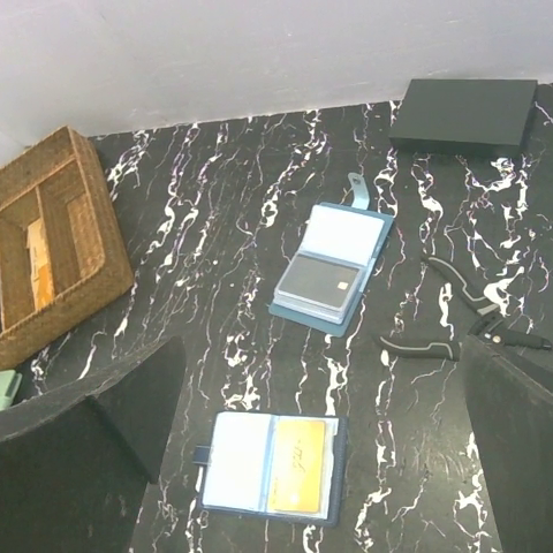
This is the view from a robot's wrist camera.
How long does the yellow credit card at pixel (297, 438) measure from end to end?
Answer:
8.6 centimetres.
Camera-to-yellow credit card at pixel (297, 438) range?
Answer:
51.0 centimetres.
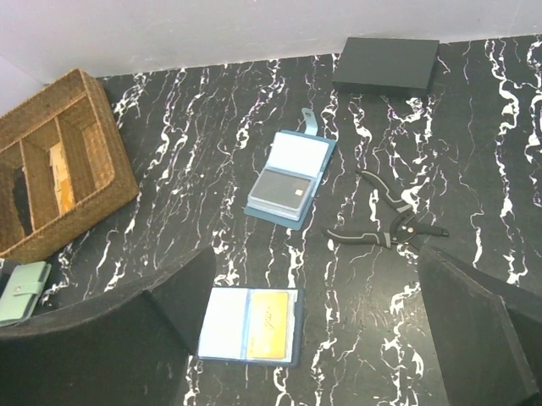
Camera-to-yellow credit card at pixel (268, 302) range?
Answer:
51.3 centimetres.
